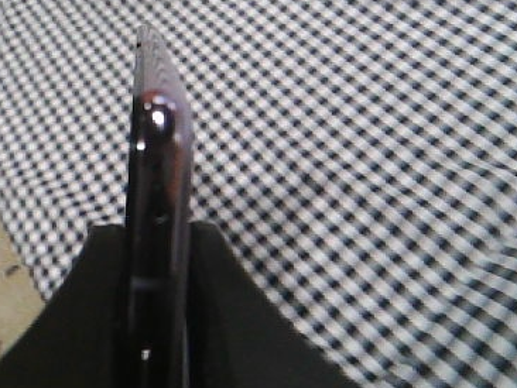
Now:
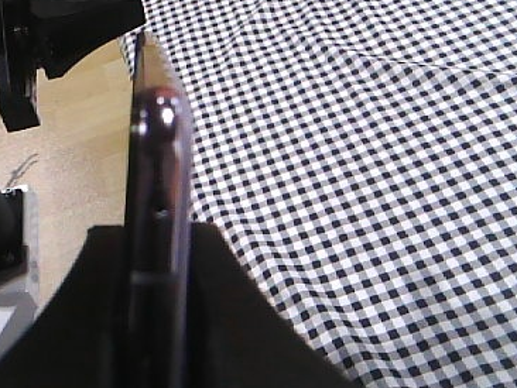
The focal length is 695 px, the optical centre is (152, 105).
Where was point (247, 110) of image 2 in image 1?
[30, 78]
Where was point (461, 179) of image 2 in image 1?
[215, 80]
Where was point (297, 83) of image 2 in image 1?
[68, 39]
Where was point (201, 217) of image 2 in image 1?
[4, 193]
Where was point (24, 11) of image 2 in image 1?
out of view
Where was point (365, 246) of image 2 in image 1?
hidden
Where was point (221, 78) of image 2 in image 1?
[1, 54]
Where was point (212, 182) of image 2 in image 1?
[9, 156]
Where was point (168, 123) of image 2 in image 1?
moved
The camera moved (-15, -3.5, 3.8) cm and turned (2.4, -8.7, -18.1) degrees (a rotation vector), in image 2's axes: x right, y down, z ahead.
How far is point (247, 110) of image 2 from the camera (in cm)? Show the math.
In image 1: (30, 78)
Lens distortion: small
Without the rotation = (30, 78) rotated by (-2.4, 8.7, 18.1) degrees = (145, 87)
Disparity in x = 145 - 247 = -102 px
Pixels from centre = 145 - 152 = -7 px
Depth = (focal length · move right - pixels from centre · move ahead) / disparity = (695 · (-15) - (-7) · 3.8) / (-102) = (-10425 - (-26.6)) / (-102) = -10398.4 / (-102) = 101.9 cm
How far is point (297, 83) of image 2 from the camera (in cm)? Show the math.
In image 1: (68, 39)
Lens distortion: small
Without the rotation = (68, 39) rotated by (-2.4, 8.7, 18.1) degrees = (192, 62)
Disparity in x = 192 - 297 = -105 px
Pixels from centre = 192 - 152 = 40 px
Depth = (focal length · move right - pixels from centre · move ahead) / disparity = (695 · (-15) - 40 · 3.8) / (-105) = (-10425 - 152) / (-105) = -10577 / (-105) = 100.7 cm
